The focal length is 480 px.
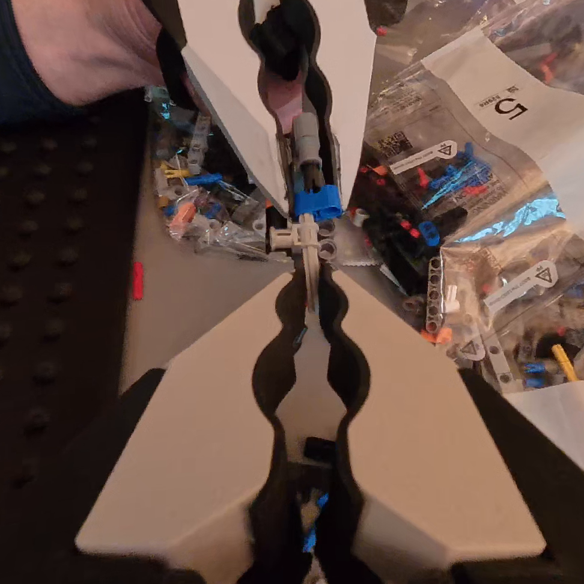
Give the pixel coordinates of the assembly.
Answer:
(306, 232)

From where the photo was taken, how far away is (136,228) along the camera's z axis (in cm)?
29.6

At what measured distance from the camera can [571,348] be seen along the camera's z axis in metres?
0.235

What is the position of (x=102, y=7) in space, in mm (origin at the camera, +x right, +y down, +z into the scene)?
(-95, -142, 260)

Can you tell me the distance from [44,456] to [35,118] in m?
0.210

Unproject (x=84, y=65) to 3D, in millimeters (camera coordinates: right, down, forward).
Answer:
(-115, -125, 285)

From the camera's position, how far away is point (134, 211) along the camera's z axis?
29.4cm

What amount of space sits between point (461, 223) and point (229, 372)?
191mm

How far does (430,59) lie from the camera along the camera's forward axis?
0.320m

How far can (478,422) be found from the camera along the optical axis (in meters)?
0.080

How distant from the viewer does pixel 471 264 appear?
9.56 inches

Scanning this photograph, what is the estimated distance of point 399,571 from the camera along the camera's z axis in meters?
0.067

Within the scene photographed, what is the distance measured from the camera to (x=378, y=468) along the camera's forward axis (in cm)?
7.2
